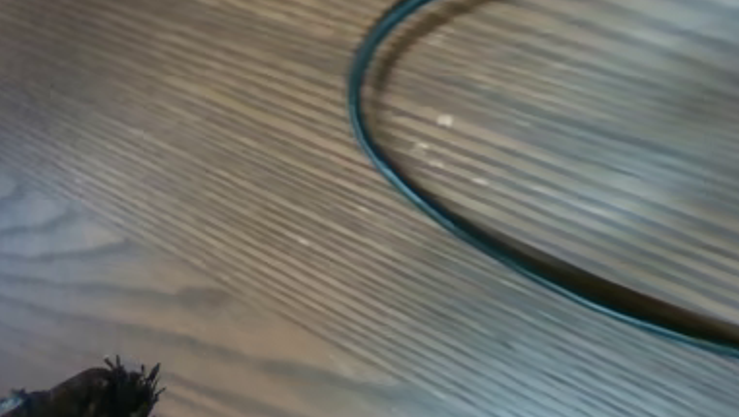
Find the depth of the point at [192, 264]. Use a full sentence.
The picture puts the point at [192, 264] at a depth of 23.0cm.
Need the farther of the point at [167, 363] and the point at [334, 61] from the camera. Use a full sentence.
As for the point at [167, 363] and the point at [334, 61], the farther away is the point at [167, 363].
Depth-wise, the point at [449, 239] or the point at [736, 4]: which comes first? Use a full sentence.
Looking at the point at [449, 239] and the point at [736, 4], the camera sits closer to the point at [736, 4].
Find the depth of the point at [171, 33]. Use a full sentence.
The point at [171, 33] appears at a camera distance of 22.2cm.
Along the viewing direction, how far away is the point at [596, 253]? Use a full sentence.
The point at [596, 253] has a depth from the camera of 15.8cm.
